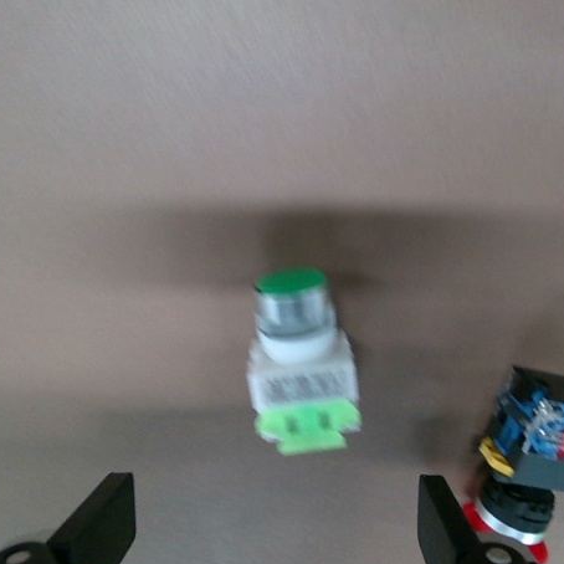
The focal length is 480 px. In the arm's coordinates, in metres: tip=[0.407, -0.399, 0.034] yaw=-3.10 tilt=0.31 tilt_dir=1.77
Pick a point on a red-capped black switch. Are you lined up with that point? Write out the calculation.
Red-capped black switch: pixel (547, 454)
Going straight down, the gripper lands at: (278, 456)
Error right in the picture ≈ 0.103 m
Error up in the picture ≈ -0.004 m
Picture right, in the arm's axes = (cos(yaw), sin(yaw)) = (cos(-3.10), sin(-3.10)) = (-0.999, -0.042)
Picture up, in the arm's axes = (-sin(yaw), cos(yaw)) = (0.042, -0.999)
Move = error right * picture right + error up * picture up = 0.103 * (-0.999, -0.042) + (-0.004) * (0.042, -0.999) = (-0.103, 0.000) m
Goal = tip + move = (0.407, -0.399) + (-0.103, 0.000) = (0.304, -0.399) m
Distance to move = sqrt((-0.103)^2 + 0.000^2) = 0.103 m
Lined up (within 0.02 m)? 0.103 >= 0.02, so no
